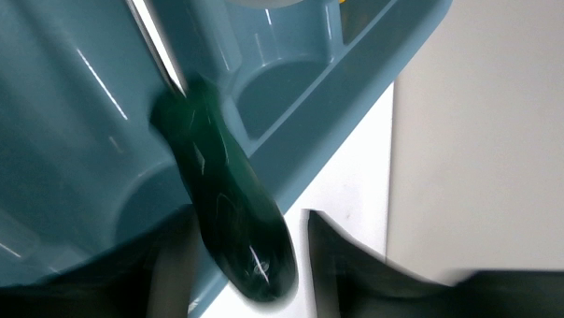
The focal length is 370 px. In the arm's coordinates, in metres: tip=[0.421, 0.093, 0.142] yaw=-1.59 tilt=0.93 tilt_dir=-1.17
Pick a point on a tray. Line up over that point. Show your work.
Tray: at (50, 114)
Going straight down, the gripper lands at: (101, 135)
Offset right in the image ≈ -0.022 m
Offset up in the image ≈ 0.019 m
Image right, in the arm's axes = (cos(yaw), sin(yaw)) = (cos(-1.59), sin(-1.59)) = (-0.019, -1.000)
Image up, in the arm's axes = (-sin(yaw), cos(yaw)) = (1.000, -0.019)
Move = offset right × image right + offset up × image up = -0.022 × (-0.019, -1.000) + 0.019 × (1.000, -0.019) = (0.019, 0.022) m
Target = tip + move = (0.421, 0.093) + (0.019, 0.022) = (0.440, 0.115) m
Length of the move = √(0.019² + 0.022²) = 0.029 m
Lined up before the move (within 0.02 m)? 0.029 ≥ 0.02, so no
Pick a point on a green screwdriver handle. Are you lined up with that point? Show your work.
Green screwdriver handle: at (232, 217)
Going straight down, the gripper lands at: (101, 135)
Offset right in the image ≈ -0.016 m, after correcting for the viewing angle (in raw pixels, the point is right of the landing spot)
Offset up in the image ≈ 0.012 m, after correcting for the viewing angle (in raw pixels, the point is below the landing spot)
Image right, in the arm's axes = (cos(yaw), sin(yaw)) = (cos(-1.59), sin(-1.59)) = (-0.019, -1.000)
Image up, in the arm's axes = (-sin(yaw), cos(yaw)) = (1.000, -0.019)
Move = offset right × image right + offset up × image up = -0.016 × (-0.019, -1.000) + 0.012 × (1.000, -0.019) = (0.012, 0.016) m
Target = tip + move = (0.421, 0.093) + (0.012, 0.016) = (0.433, 0.109) m
Length of the move = √(0.012² + 0.016²) = 0.02000 m
Lined up (within 0.02 m)? 0.02000 ≥ 0.02, so no
